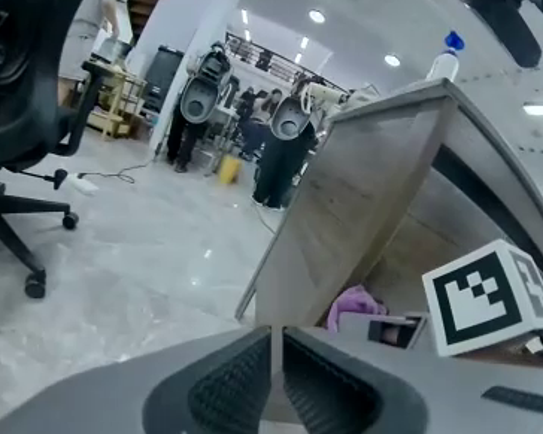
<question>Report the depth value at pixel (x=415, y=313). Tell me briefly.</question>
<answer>Close to 15.6 centimetres.</answer>
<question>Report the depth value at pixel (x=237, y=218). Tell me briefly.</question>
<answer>Close to 171.4 centimetres.</answer>
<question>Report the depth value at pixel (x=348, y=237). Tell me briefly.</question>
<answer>Close to 30.1 centimetres.</answer>
